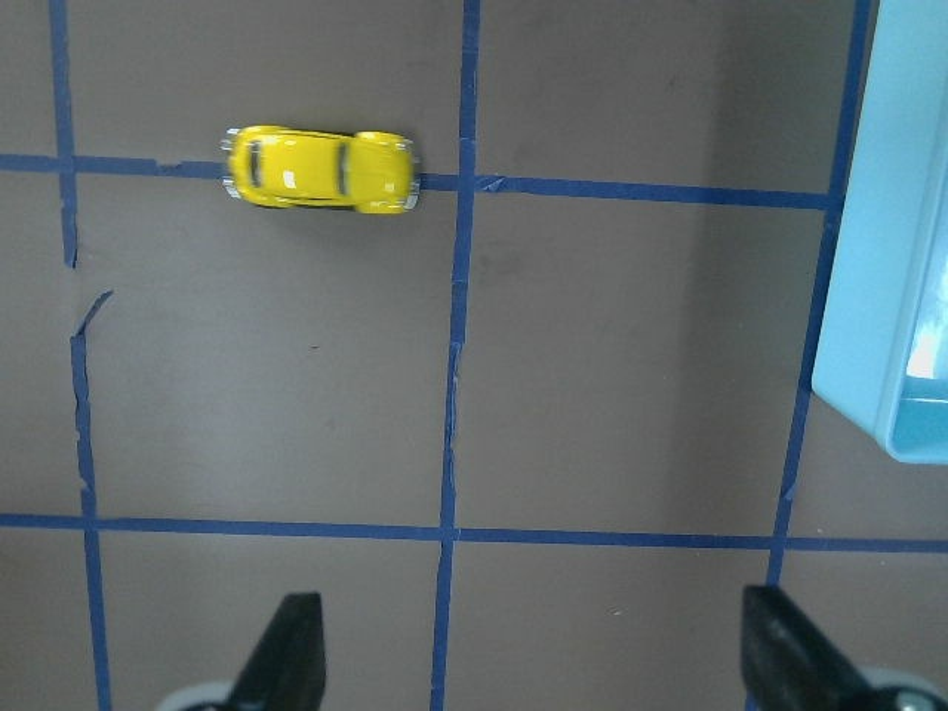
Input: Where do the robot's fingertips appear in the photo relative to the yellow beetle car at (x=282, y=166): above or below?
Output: Below.
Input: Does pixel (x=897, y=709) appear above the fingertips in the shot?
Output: No.
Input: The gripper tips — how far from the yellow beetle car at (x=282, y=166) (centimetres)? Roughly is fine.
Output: Approx. 32 centimetres.
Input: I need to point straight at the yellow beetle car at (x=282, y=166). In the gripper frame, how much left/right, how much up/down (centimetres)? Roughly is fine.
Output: 13 centimetres to the left; 14 centimetres up.
